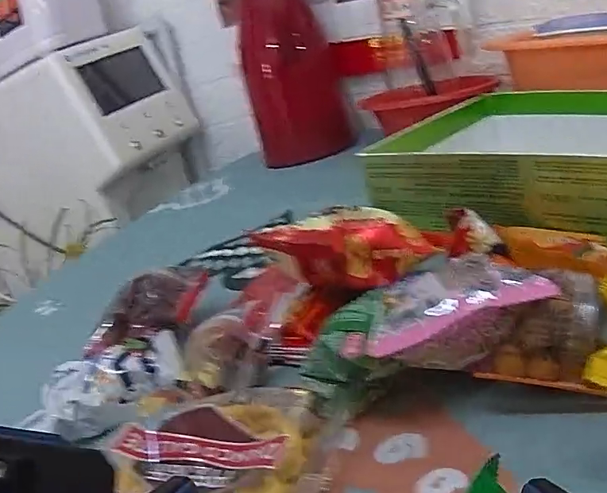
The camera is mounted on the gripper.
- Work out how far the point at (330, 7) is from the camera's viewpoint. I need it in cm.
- The point at (330, 7) sits about 82.4 centimetres away.
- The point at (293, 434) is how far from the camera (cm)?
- The point at (293, 434) sits about 22.1 centimetres away.
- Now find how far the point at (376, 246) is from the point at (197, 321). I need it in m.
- I'd say 0.158 metres.
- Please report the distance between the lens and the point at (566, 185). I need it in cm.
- 32.6 centimetres, roughly.
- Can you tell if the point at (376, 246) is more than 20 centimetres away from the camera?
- Yep.
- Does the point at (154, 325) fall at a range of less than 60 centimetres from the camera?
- Yep.
